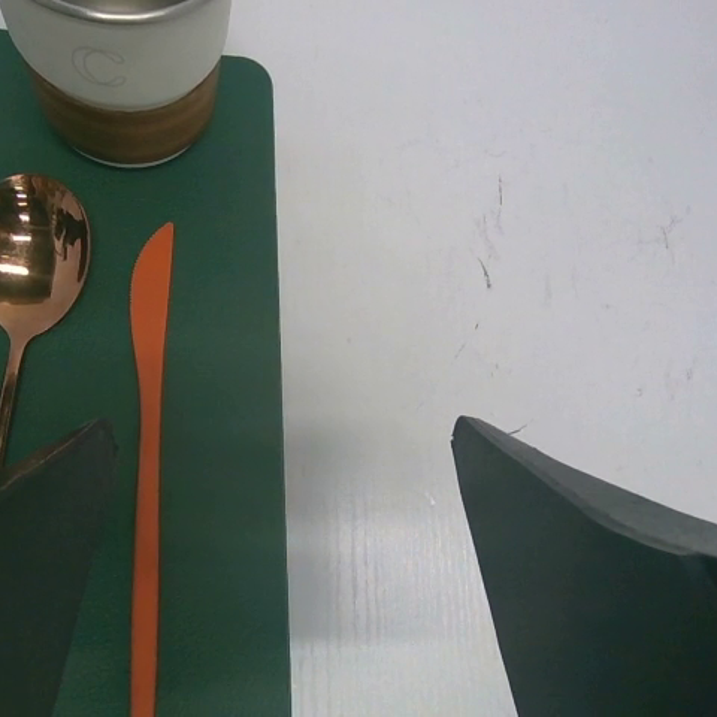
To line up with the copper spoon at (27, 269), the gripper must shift left.
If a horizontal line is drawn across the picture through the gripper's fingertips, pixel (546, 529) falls below it.
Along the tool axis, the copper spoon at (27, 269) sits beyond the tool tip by 7 cm.
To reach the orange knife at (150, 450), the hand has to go left.
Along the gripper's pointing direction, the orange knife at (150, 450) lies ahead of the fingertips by 3 cm.
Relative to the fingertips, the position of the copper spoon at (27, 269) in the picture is higher.
